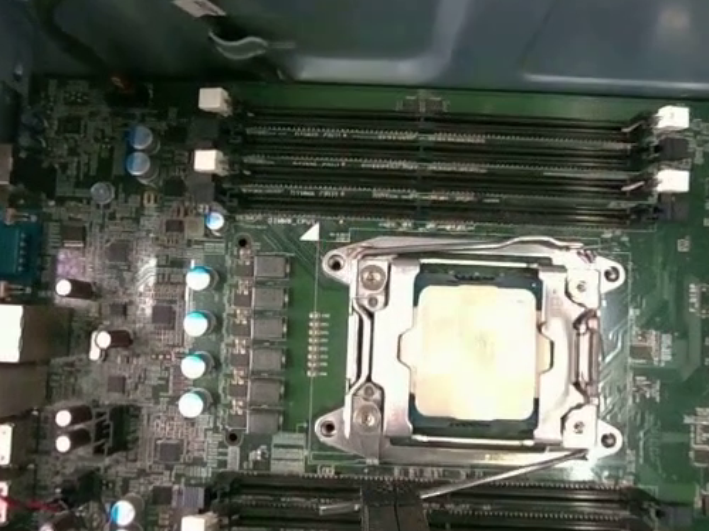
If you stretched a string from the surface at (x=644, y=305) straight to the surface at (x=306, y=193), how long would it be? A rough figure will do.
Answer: 12 cm
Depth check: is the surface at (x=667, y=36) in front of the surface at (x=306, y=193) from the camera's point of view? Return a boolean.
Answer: True
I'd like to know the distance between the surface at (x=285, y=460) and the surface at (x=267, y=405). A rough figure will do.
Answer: 2 cm
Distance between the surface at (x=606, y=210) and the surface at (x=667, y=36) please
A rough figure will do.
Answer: 6 cm
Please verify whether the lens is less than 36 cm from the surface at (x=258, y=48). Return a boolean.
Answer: True
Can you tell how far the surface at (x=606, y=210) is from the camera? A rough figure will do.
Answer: 19 cm
